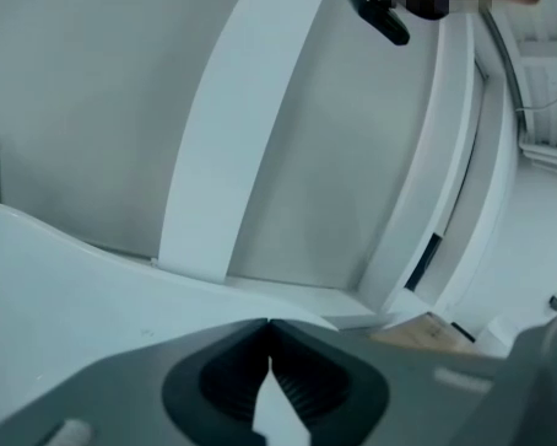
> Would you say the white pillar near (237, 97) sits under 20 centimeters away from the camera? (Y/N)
N
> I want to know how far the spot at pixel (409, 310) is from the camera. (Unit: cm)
114.8 centimeters
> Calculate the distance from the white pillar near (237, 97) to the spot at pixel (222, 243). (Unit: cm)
38.4 centimeters
